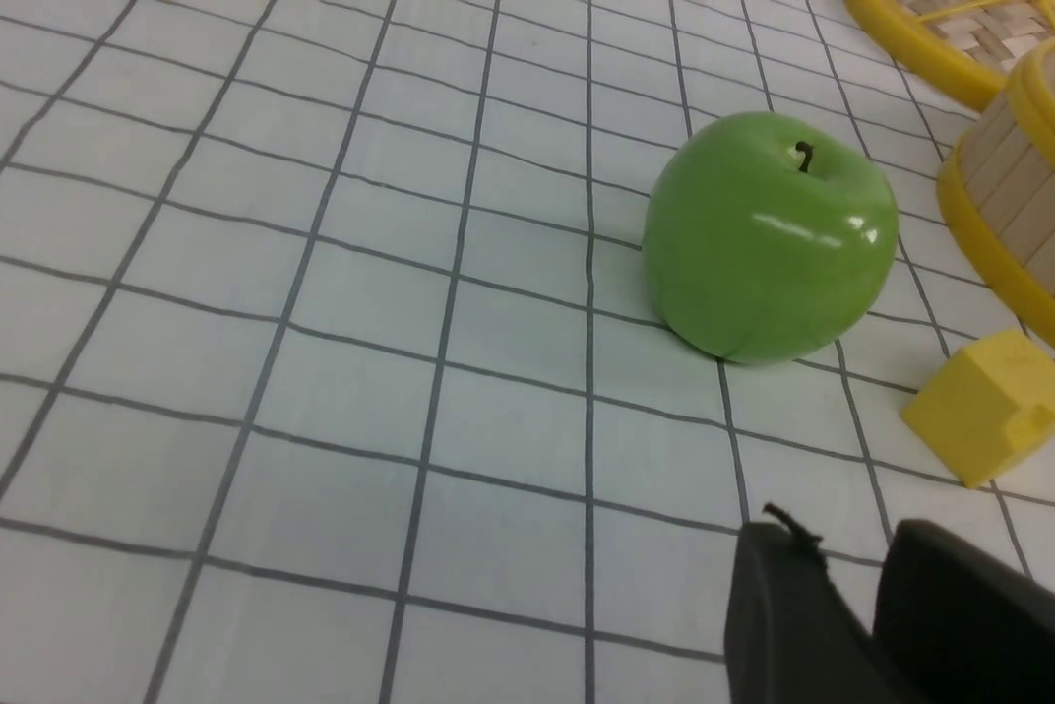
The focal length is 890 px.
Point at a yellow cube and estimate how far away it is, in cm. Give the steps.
Position in the image: (995, 404)
Edges: (939, 458), (1047, 354)
Size in pixels = √((1047 − 939)² + (458 − 354)²) = 150 px
Physical size ≈ 4.8 cm
Distance = focal length × physical size ÷ size in pixels = 890 × 4.8 ÷ 150 = 28.5 cm
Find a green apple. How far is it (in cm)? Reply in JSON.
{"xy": [769, 237], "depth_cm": 26.3}
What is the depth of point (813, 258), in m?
0.26
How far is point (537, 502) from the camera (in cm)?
24.8
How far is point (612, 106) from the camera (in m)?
0.41
